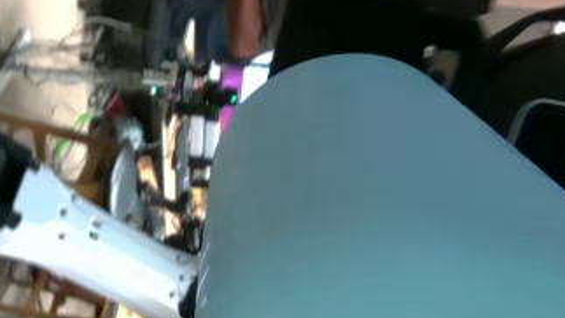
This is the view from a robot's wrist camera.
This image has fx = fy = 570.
[request] How much distance separates the camera from the surface at 18,82?
a. 2.73m
b. 5.71m
[reply] a. 2.73m
[request] How far is the surface at 160,89 from the surface at 184,63?
a. 0.34m
b. 1.13m
c. 0.19m
d. 0.62m
[reply] c. 0.19m
[request] Camera distance of the surface at 161,20?
a. 3.28m
b. 1.77m
[reply] a. 3.28m
[request] Which is closer: the surface at 455,133, the surface at 184,63?
a. the surface at 455,133
b. the surface at 184,63
[reply] a. the surface at 455,133
[request] What depth would a depth sensor at the camera report for the surface at 518,207?
a. 0.04m
b. 0.08m
[reply] b. 0.08m
